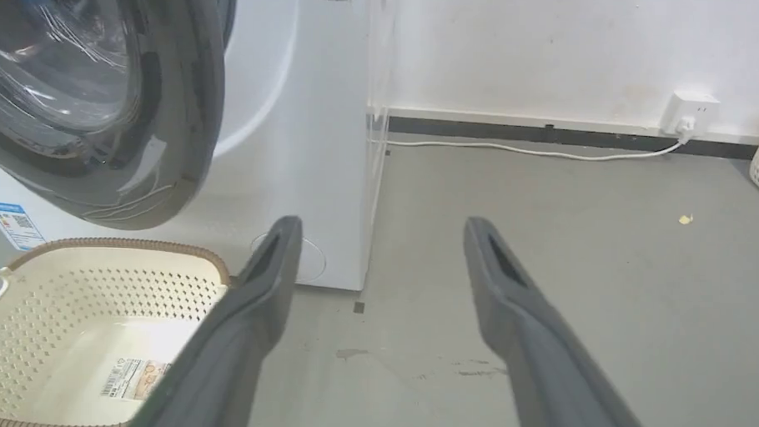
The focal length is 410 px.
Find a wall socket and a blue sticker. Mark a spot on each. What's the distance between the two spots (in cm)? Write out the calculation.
Wall socket: pixel (696, 105), depth ≈ 90.2 cm
Blue sticker: pixel (11, 215), depth ≈ 62.4 cm
Difference across the image ≈ 133.2 cm
Depth difference = 90.2 - 62.4 = 27.8 cm
Total distance = √(difference across the image² + depth difference²) = √(133.2² + 27.8²) = 136.1 cm
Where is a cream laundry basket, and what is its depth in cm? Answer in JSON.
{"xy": [48, 372], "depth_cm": 54.3}
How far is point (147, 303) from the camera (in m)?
0.599
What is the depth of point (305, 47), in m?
0.397
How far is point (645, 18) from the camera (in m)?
0.826
